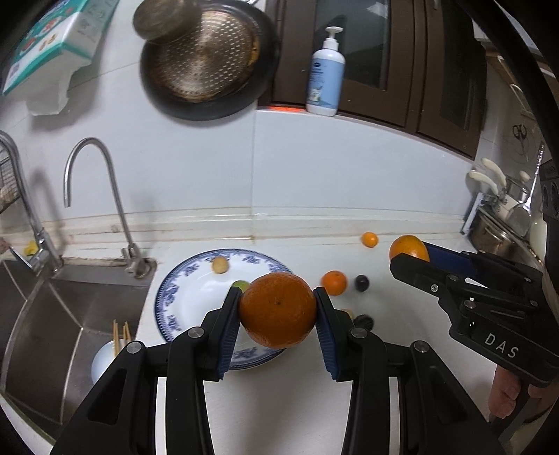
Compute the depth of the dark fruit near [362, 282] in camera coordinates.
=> 324 mm.
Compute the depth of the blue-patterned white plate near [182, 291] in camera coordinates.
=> 297 mm.
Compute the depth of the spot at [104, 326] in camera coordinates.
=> 237 mm.
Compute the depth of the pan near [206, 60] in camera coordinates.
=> 210 mm.
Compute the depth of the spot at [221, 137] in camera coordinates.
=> 325 mm.
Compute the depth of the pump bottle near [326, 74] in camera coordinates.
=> 284 mm.
